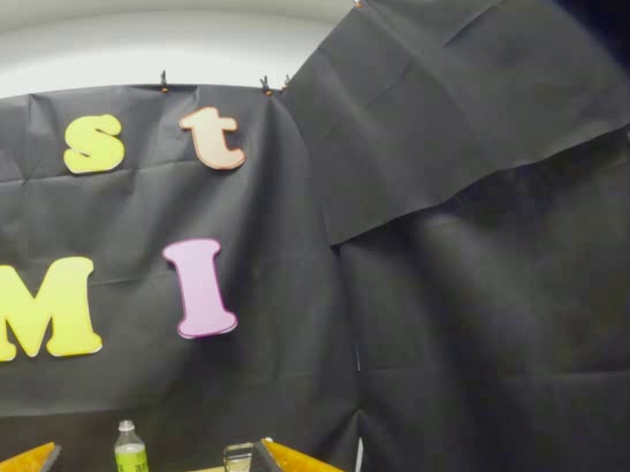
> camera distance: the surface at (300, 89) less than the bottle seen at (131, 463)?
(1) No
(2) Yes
(1) No
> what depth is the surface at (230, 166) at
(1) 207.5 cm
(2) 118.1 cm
(2) 118.1 cm
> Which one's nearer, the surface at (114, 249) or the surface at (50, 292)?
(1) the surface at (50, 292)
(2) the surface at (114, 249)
(1) the surface at (50, 292)
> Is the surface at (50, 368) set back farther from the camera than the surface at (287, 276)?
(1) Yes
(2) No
(2) No
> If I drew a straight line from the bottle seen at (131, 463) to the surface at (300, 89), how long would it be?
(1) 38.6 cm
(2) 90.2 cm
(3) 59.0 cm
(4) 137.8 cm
(4) 137.8 cm
